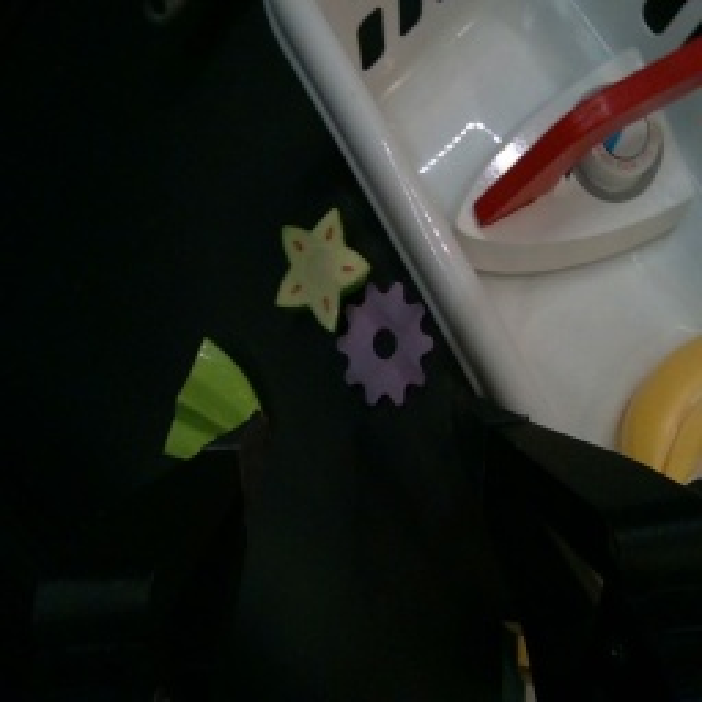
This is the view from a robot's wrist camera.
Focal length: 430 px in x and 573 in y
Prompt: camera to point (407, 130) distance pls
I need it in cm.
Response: 25.5

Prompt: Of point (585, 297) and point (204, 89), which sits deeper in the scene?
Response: point (204, 89)

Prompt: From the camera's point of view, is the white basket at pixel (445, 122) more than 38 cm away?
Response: no

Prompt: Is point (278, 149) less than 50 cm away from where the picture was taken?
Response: yes

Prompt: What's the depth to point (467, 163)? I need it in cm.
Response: 25.0

